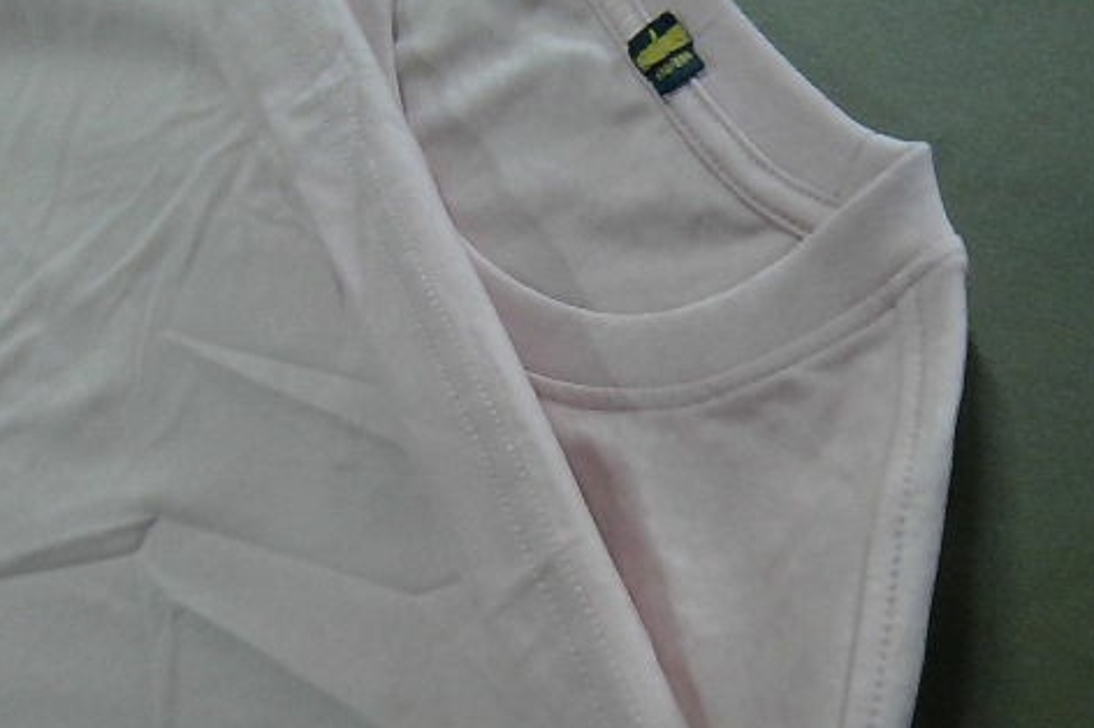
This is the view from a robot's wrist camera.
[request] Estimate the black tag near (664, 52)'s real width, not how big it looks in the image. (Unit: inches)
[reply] about 0.5 inches
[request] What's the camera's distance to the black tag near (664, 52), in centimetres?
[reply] about 22.7 centimetres
